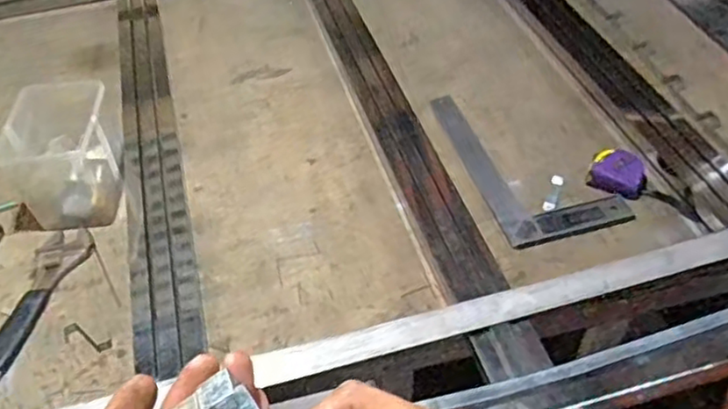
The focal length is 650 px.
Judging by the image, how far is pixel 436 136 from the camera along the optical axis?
103.7 centimetres

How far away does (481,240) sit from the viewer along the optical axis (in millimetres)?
869

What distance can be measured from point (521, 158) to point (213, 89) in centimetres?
55.2

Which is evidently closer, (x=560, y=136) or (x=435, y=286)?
(x=435, y=286)

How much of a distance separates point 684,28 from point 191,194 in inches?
37.10

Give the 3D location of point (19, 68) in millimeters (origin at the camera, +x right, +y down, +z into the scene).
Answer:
(-657, -260, 1210)

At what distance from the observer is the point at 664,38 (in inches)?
47.22

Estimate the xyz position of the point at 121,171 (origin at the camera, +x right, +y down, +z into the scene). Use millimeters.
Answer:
(-376, -51, 992)

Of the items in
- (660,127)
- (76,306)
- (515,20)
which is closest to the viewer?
(76,306)

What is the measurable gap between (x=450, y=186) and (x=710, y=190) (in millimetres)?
363

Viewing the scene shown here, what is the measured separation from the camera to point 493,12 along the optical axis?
4.094 ft

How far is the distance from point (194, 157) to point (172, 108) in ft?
0.457

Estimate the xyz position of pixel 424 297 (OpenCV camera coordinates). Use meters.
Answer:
(0.078, 0.121, 0.853)

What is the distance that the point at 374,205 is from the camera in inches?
37.73

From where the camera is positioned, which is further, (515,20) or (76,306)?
(515,20)

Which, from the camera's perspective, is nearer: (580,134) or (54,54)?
(580,134)

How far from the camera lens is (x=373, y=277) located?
0.875 metres

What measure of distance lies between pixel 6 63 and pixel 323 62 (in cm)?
61.4

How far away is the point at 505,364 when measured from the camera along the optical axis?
0.753 m

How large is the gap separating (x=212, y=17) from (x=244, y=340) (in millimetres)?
739

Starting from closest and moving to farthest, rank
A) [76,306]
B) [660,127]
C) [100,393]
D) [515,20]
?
1. [100,393]
2. [76,306]
3. [660,127]
4. [515,20]

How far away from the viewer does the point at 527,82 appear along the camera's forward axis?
112.1 cm

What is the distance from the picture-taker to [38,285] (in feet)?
2.861
